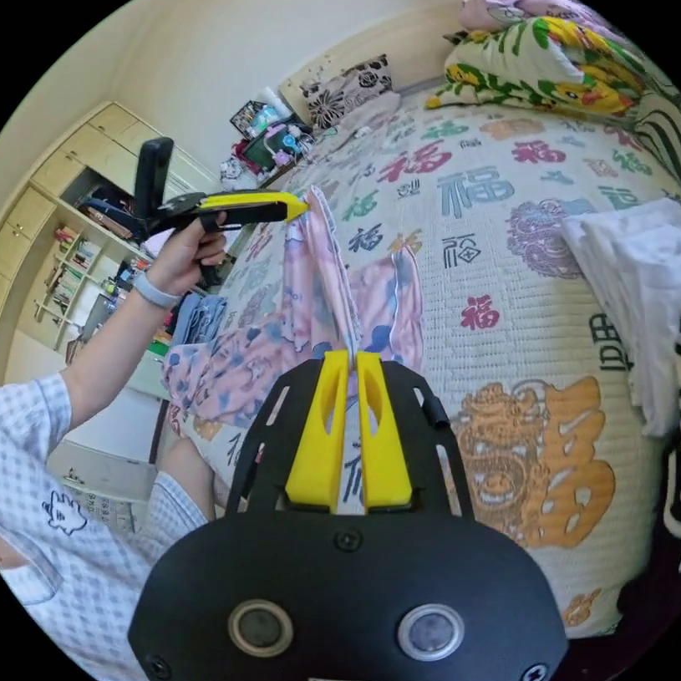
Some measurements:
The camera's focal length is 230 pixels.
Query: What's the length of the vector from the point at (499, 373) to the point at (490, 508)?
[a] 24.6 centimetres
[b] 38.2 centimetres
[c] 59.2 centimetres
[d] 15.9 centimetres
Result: [d] 15.9 centimetres
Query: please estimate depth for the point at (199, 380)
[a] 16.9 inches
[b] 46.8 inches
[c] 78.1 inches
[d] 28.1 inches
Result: [d] 28.1 inches
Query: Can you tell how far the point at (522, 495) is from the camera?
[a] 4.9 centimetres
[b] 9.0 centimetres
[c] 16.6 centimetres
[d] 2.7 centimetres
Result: [c] 16.6 centimetres
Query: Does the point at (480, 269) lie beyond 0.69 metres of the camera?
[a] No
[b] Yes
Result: [a] No
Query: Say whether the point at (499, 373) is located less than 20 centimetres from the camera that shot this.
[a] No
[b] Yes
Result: [a] No
